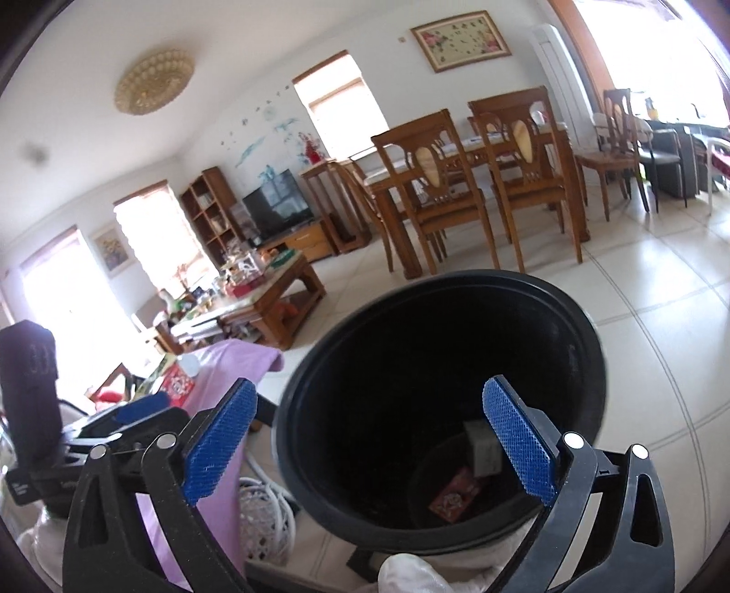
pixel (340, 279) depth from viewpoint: 2.72 m.
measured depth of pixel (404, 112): 2.75 m.
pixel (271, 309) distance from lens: 1.94 m.
